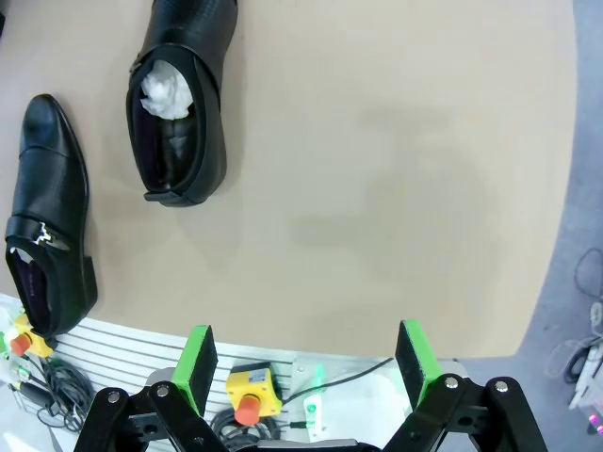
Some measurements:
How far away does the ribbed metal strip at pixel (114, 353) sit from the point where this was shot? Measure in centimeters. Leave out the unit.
56.9

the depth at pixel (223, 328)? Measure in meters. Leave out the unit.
0.382

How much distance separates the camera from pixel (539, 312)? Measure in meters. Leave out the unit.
1.334

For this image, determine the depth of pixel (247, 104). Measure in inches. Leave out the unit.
12.2

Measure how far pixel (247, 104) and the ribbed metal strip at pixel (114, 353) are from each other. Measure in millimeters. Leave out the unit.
541

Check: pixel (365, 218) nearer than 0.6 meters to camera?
Yes

